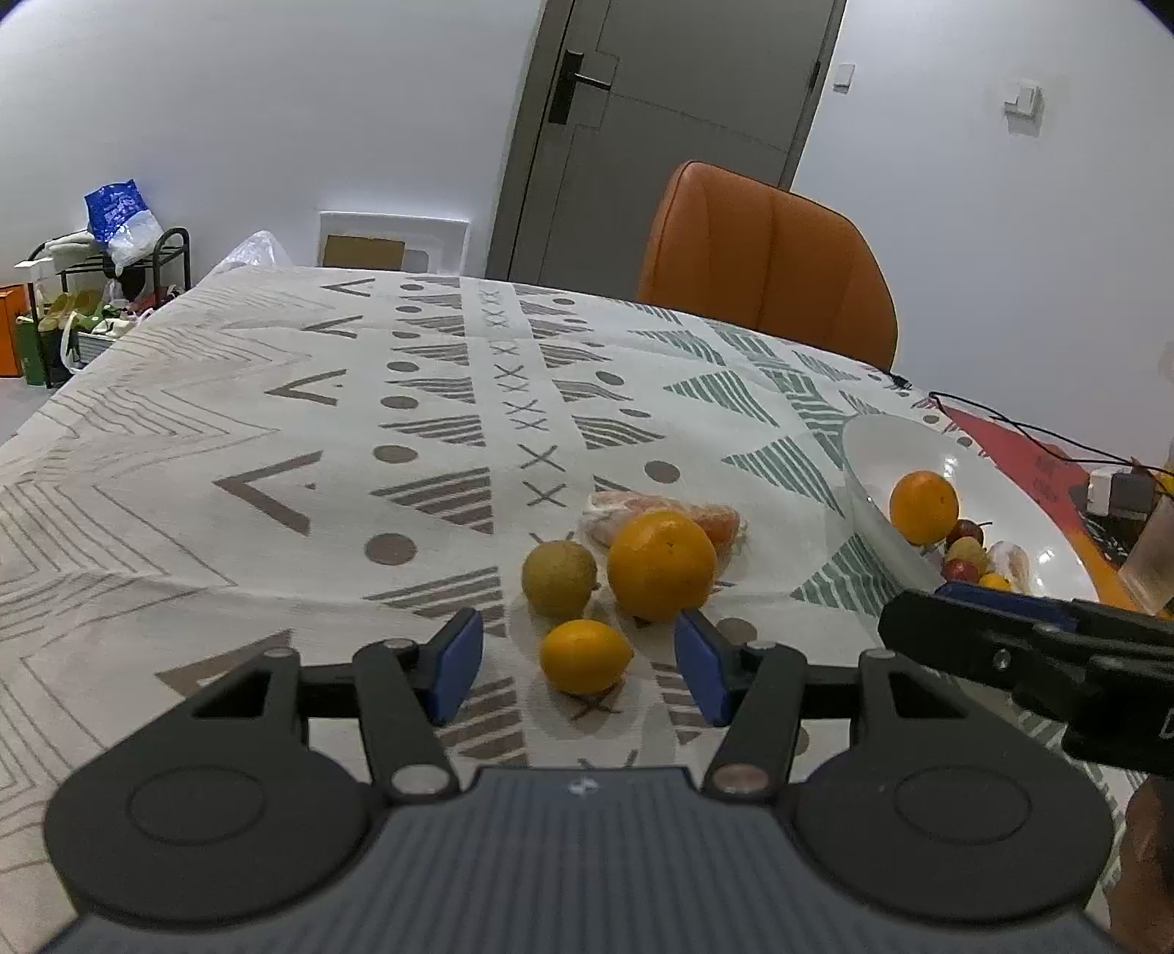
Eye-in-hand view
Does the orange at (662, 561) stretch wider than 2.2 inches? Answer yes or no.
=> No
Measure the width of the small yellow lemon at (585, 657) from the image. A rough figure will do.
=> Roughly 1 inch.
Which of these two is further from the camera: the orange at (662, 561), the bowl at (882, 445)?
=> It's the bowl.
How distant is the small yellow lemon at (585, 657) from the bowl at (882, 445)? A rough figure will do.
=> Around 10 inches, point to point.
